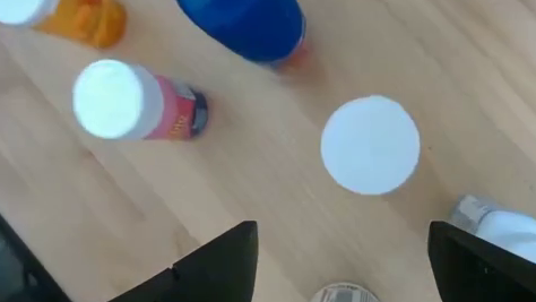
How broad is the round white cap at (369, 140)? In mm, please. About 44 millimetres across.
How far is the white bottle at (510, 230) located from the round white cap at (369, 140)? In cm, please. Approximately 7.3 centimetres.
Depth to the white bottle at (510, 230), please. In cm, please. The depth is 16.1 centimetres.
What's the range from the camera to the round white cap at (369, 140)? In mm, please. The camera is 170 millimetres from the round white cap at (369, 140).
